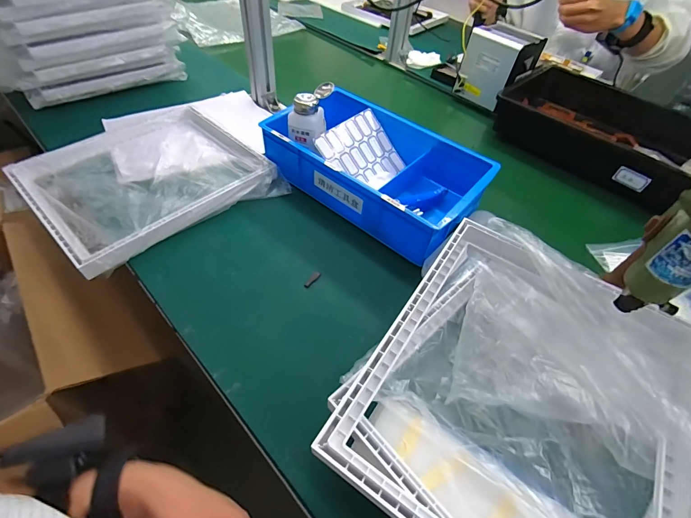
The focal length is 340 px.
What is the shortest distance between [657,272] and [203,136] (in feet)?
2.279

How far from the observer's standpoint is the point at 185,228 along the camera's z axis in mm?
514

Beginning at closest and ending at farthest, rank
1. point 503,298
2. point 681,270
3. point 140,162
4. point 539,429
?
point 681,270
point 539,429
point 503,298
point 140,162

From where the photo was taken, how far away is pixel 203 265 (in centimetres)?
48.3

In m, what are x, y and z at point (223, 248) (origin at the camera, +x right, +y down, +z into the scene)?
(-0.180, -0.016, 0.506)

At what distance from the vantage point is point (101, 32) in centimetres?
67.4

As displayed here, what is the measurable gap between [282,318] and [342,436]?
0.183 meters

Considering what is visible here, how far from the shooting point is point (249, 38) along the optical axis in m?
0.663

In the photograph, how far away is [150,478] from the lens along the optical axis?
1.006ft

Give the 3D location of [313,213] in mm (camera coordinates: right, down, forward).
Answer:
(-52, -76, 568)

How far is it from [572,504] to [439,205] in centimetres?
41.1

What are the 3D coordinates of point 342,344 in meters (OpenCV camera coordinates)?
(-0.004, 0.105, 0.426)

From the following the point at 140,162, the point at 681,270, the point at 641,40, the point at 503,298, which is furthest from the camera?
the point at 641,40

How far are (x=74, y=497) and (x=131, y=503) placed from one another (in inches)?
1.81

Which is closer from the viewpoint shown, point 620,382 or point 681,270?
point 681,270

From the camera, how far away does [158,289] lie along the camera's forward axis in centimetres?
45.3

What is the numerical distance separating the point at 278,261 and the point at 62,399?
0.364 metres

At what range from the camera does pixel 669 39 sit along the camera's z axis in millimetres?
748

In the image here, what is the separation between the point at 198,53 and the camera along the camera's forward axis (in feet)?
2.930

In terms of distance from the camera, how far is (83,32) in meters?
0.658

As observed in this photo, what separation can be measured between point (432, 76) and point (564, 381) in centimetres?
82.6

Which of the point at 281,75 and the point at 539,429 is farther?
the point at 281,75
